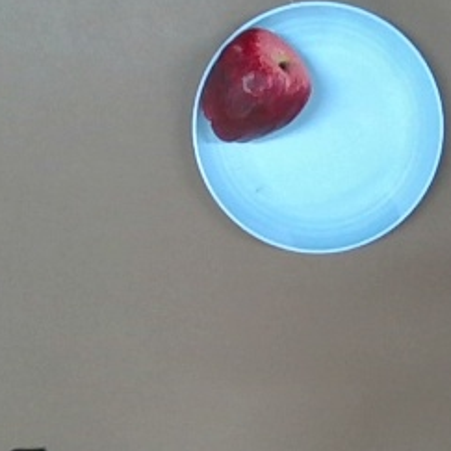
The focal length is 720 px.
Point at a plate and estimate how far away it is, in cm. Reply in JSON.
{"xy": [359, 141], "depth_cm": 59.0}
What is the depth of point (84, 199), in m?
0.614
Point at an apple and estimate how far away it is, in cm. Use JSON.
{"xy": [257, 86], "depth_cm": 52.4}
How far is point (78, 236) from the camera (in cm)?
62.2
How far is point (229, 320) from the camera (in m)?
0.633
